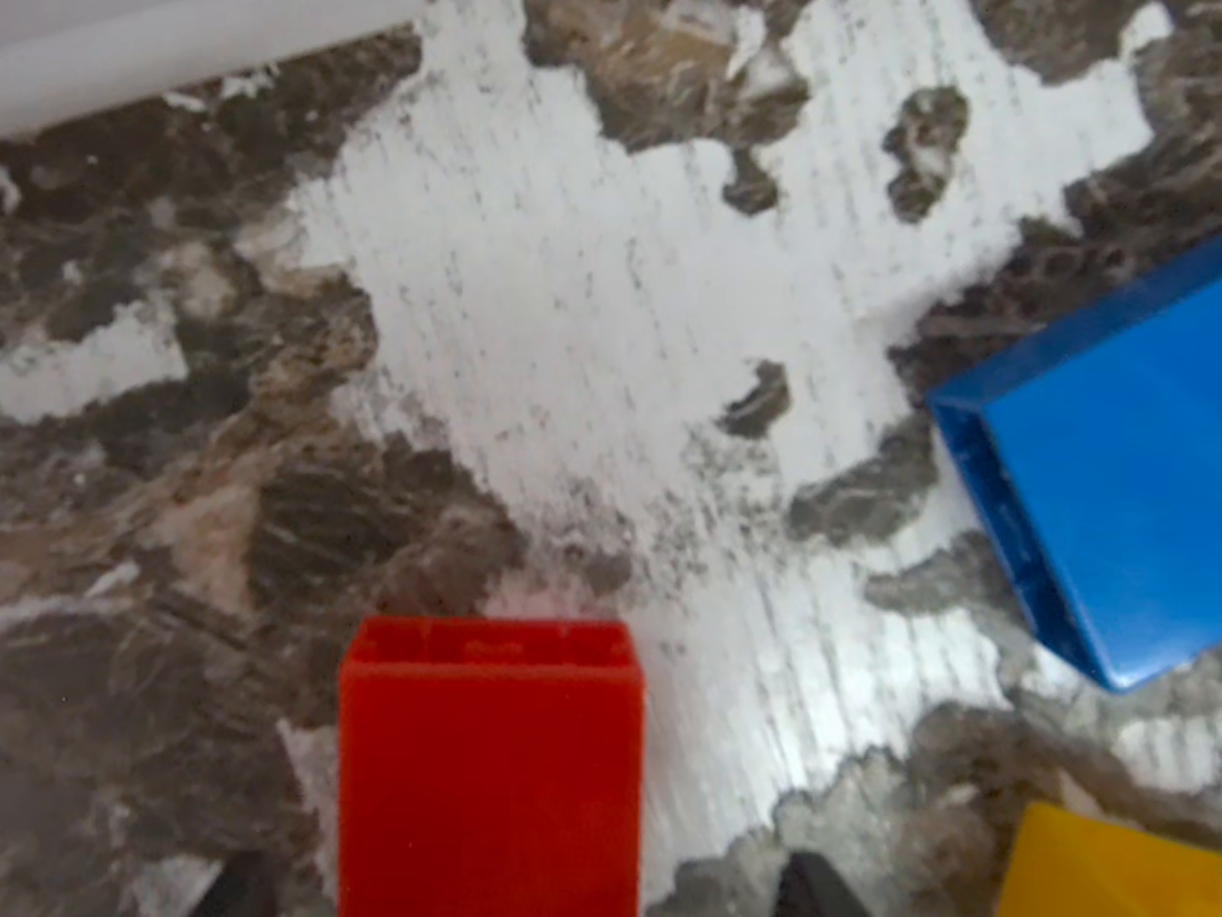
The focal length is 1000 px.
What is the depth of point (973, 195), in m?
0.115
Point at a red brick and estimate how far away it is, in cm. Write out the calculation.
Position in the image: (488, 841)
Edges: (337, 838), (641, 844)
Apparent size = √((641 - 337)² + (844 - 838)²) = 304 px
Real size ≈ 3.1 cm
Depth = focal length × real size / apparent size = 1000 × 3.1 / 304 = 10.2 cm
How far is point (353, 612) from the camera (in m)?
0.118
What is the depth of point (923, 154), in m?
0.114
